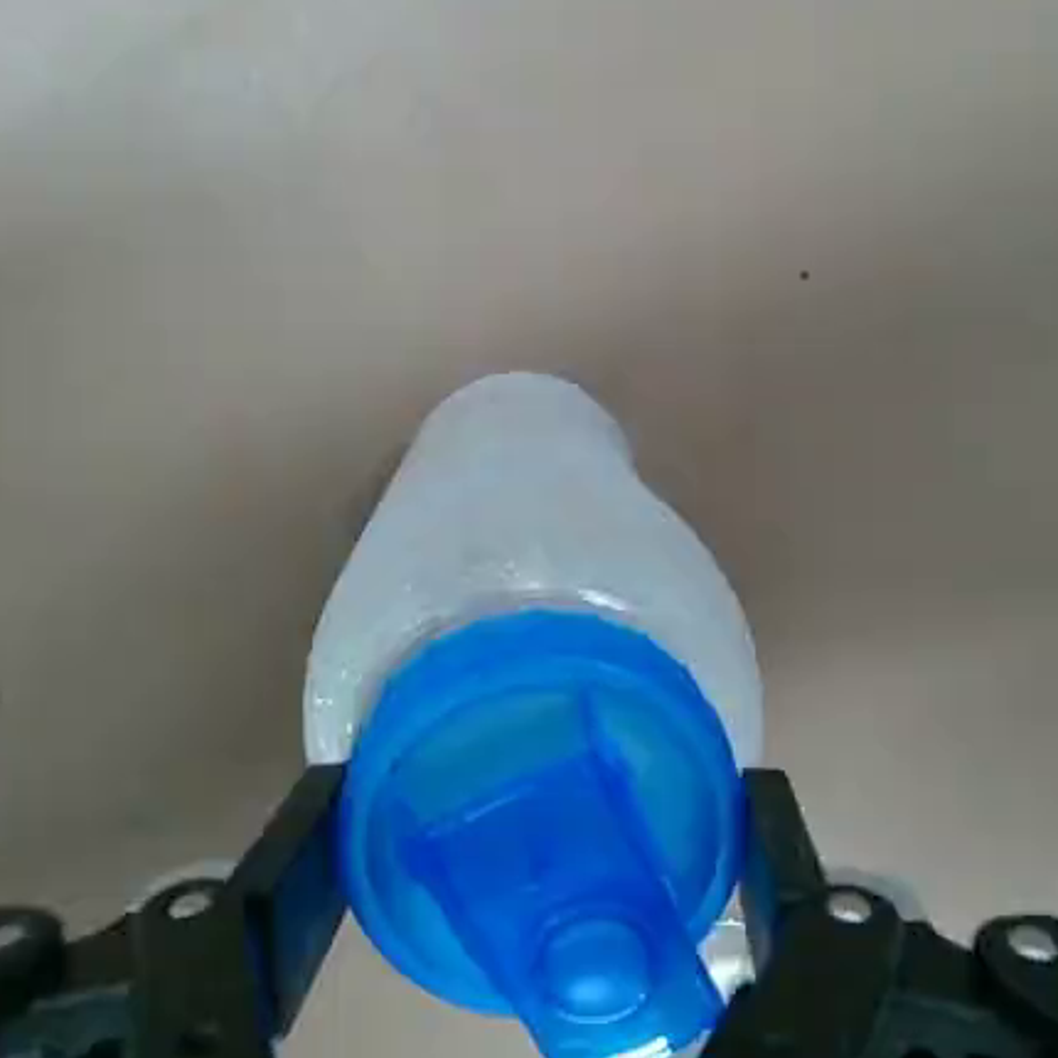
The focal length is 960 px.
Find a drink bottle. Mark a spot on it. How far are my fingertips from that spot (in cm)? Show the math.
Where the fingertips would meet: pixel (551, 805), depth ~ 15.6 cm
Drink bottle: pixel (520, 537), depth ~ 17.3 cm
Forward = object depth - fingertip depth = 17.3 - 15.6 = 1.7 cm
Right of the fingertips ~ -0.7 cm
Down from the fingertips ~ -4.3 cm
Total distance = sqrt(forward**2 + right**2 + down**2) = sqrt(1.7**2 + (-0.7)**2 + (-4.3)**2) = 4.7 cm
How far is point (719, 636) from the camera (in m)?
0.17
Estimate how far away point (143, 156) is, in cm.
36.5
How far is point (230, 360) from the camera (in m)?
0.39
